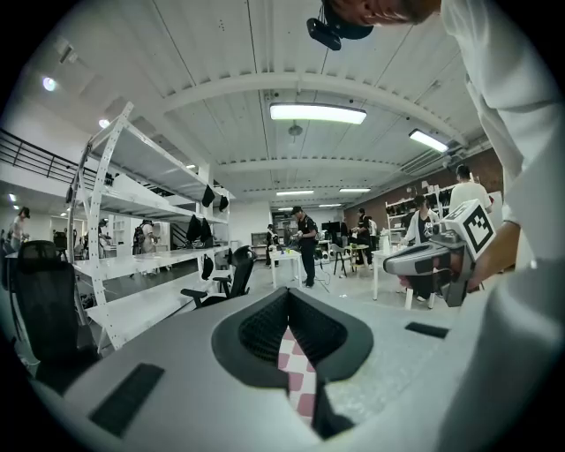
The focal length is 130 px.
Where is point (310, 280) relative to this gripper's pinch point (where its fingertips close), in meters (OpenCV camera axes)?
(0.543, 1.118, 2.456)

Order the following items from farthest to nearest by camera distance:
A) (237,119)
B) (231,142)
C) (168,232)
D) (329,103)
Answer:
(168,232), (231,142), (237,119), (329,103)

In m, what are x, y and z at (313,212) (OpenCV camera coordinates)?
(1.231, -0.443, 5.277)

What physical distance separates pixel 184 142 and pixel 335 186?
478.4 centimetres

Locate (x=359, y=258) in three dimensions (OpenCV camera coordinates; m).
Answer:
(1.993, 0.917, 3.136)

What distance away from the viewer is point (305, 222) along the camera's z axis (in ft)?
8.826

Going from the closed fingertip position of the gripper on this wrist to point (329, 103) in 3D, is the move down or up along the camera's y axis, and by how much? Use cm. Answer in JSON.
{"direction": "up", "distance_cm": 167.6}

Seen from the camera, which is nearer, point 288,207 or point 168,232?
point 168,232

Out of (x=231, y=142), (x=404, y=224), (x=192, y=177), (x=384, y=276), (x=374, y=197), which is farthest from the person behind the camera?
(x=374, y=197)

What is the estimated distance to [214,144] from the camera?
6.845ft

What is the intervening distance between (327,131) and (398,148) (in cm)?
188.6

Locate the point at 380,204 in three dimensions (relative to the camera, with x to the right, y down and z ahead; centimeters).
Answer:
(398.3, -77.2, 469.6)

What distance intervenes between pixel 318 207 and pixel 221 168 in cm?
389.0

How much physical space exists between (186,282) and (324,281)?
2642mm

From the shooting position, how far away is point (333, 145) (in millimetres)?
2381

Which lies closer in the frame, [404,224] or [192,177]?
[192,177]

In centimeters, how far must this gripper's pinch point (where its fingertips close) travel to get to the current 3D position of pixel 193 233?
137.2

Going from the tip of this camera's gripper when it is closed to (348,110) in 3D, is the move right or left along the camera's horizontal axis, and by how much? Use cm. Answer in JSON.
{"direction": "right", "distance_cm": 73.8}

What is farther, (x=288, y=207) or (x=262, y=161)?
(x=288, y=207)

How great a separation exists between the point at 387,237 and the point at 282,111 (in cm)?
208.7

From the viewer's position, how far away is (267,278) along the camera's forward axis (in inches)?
131.93

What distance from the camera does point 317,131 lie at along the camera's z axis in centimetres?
201.6

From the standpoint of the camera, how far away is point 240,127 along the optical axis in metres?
1.797

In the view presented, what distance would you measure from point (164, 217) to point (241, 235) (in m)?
3.825

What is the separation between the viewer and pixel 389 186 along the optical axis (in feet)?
14.015

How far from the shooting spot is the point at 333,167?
3.022 m

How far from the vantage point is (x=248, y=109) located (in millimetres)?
1475
